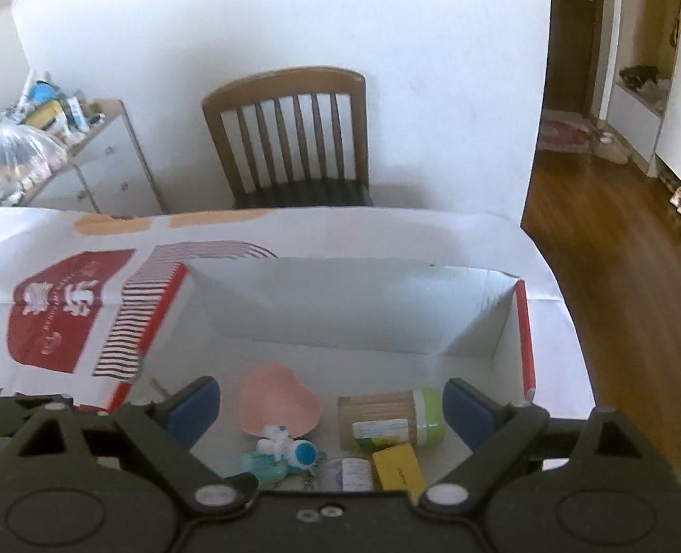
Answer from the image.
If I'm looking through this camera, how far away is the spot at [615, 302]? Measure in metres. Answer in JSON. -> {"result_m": 1.253}
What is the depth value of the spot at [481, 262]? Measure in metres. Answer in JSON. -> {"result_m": 0.423}
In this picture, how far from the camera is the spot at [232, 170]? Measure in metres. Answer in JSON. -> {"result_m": 1.107}
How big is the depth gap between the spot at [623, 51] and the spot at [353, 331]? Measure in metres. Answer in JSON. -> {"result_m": 1.450}
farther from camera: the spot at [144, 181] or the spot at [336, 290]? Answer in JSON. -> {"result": "spot at [144, 181]"}
